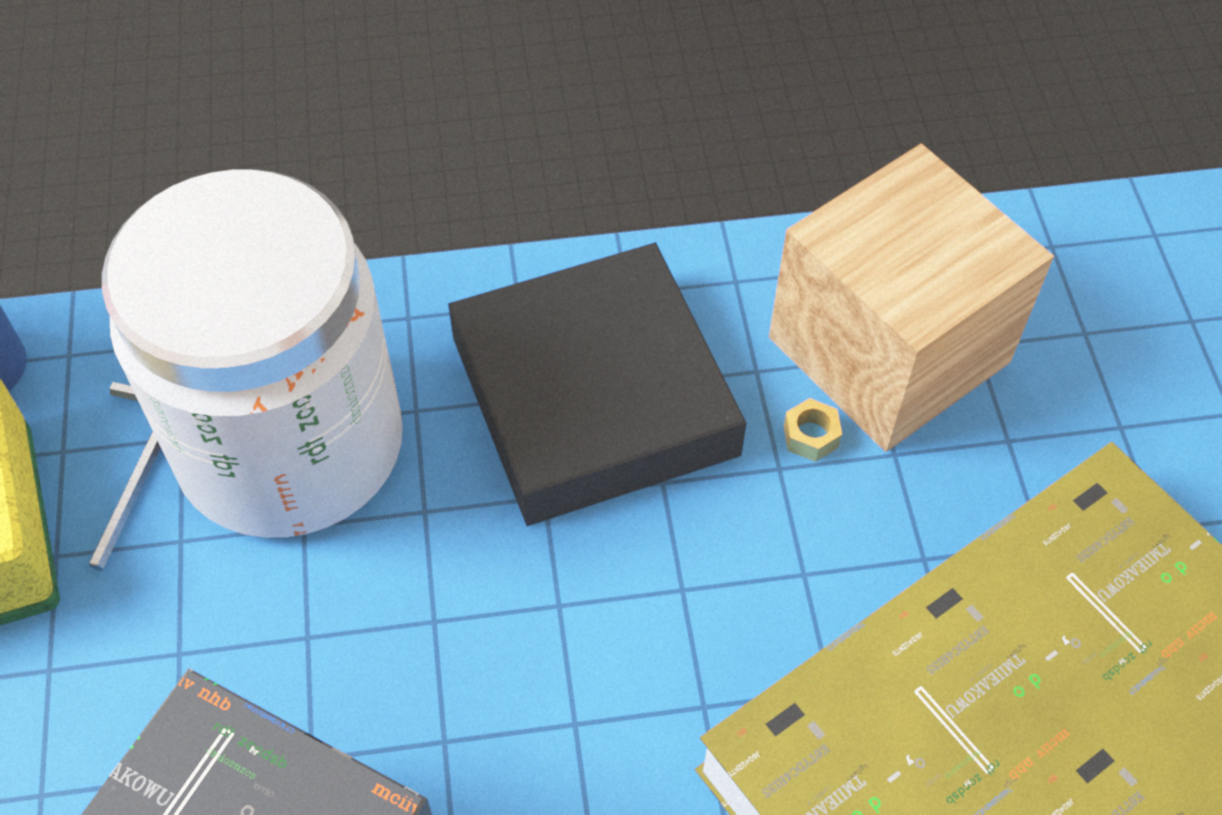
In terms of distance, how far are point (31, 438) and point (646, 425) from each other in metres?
0.192

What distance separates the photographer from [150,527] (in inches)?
17.81

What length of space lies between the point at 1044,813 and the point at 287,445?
22.0 cm

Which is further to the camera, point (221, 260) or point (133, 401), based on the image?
point (133, 401)

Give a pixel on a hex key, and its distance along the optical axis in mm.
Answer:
(129, 490), 454 mm

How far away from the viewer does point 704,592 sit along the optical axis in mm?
442

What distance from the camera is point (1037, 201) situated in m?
0.523

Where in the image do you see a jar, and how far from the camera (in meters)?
(256, 350), 0.373 meters

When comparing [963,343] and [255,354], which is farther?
[963,343]

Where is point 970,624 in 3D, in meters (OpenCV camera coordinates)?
(0.098, 0.059, 0.408)

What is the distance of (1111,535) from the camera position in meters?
0.423

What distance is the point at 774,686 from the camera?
399 mm

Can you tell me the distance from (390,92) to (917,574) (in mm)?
1344

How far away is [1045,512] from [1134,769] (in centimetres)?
7.6

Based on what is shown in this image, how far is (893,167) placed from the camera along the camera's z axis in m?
0.457

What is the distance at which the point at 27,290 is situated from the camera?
1530 mm

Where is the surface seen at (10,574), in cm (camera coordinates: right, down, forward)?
(-16.6, 4.6, 41.4)

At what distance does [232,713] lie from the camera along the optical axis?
33.8 cm

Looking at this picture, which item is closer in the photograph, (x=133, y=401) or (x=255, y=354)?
(x=255, y=354)
